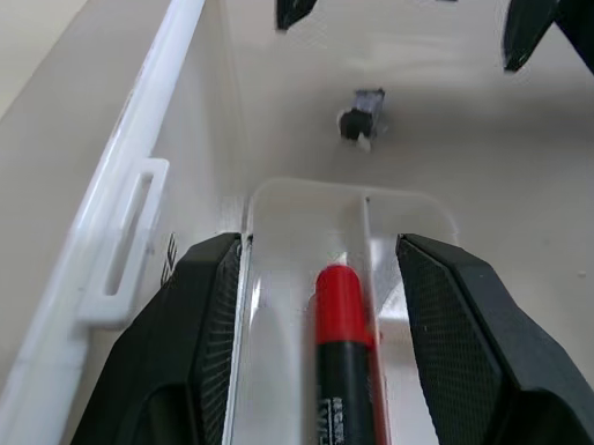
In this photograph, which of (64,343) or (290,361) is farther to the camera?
(290,361)

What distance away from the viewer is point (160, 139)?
11.1cm

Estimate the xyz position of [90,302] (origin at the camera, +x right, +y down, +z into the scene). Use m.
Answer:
(-0.034, 0.013, 0.075)

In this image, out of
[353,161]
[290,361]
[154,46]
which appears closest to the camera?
[154,46]

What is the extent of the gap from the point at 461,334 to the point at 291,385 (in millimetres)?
120

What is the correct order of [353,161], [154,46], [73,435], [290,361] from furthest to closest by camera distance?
1. [353,161]
2. [290,361]
3. [154,46]
4. [73,435]

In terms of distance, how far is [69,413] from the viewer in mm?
69

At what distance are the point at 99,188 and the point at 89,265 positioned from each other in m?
0.020

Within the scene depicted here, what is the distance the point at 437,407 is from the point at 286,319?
11.7 centimetres

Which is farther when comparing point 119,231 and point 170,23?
point 170,23

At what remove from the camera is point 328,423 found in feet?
0.517

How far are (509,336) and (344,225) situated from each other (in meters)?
0.158

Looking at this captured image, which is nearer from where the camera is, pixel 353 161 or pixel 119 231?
pixel 119 231

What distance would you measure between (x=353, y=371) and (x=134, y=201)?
11.0cm

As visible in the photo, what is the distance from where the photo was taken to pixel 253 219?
0.715ft

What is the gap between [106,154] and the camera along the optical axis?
10.0 cm

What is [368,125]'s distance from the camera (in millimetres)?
248

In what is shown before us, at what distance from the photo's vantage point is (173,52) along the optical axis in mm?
124

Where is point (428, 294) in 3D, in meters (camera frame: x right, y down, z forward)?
(0.024, 0.013, 0.083)

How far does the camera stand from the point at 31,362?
6.9 cm

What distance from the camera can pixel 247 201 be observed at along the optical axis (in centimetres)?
22.6

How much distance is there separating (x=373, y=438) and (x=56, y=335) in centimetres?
12.0

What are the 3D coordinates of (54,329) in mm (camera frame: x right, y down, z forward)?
(-39, 17, 72)
